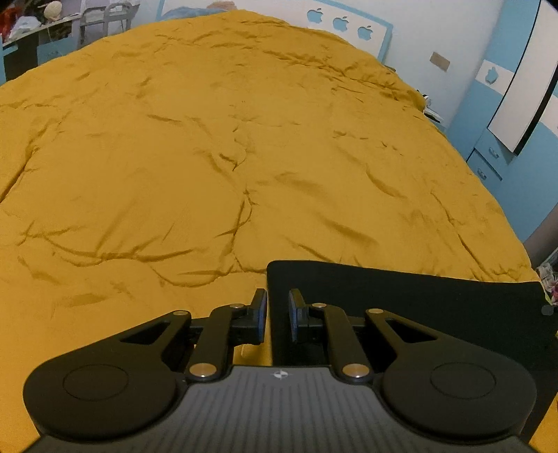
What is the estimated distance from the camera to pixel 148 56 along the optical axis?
613 mm

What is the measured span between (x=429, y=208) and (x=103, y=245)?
0.436m

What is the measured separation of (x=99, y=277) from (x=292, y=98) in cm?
55.5

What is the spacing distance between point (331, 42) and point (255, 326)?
1378 millimetres

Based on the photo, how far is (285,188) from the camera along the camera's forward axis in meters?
0.307

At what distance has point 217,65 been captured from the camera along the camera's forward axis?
2.211 ft

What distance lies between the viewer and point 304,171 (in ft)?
1.118

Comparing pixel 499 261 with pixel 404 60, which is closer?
pixel 499 261

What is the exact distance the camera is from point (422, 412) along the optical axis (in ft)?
0.136

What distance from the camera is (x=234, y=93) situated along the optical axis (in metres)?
0.507

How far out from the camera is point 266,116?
1.464ft

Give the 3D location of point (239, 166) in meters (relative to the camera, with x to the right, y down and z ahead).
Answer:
(-0.052, -0.082, 0.316)

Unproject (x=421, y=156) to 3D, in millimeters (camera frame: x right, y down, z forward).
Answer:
(328, -176, 521)

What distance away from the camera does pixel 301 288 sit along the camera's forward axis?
0.199 metres

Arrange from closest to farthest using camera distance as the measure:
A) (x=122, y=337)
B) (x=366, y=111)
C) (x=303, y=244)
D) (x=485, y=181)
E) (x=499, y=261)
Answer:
(x=122, y=337), (x=303, y=244), (x=499, y=261), (x=366, y=111), (x=485, y=181)

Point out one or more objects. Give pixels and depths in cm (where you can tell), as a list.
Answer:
- grey chair [104, 21]
- black pants [400, 299]: 20.7 cm

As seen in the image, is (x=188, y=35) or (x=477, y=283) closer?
(x=477, y=283)

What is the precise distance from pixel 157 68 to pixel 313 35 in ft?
2.957
